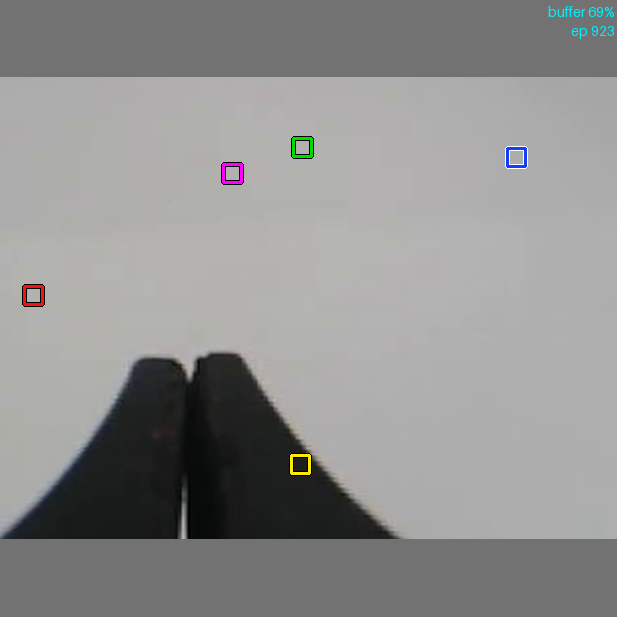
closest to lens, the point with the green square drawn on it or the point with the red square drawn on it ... the point with the red square drawn on it
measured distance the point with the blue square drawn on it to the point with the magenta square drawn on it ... 16.2 cm
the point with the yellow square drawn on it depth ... 9.2 cm
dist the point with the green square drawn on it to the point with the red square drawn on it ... 19.7 cm
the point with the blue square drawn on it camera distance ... 57.1 cm
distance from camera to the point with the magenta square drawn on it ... 53.7 cm
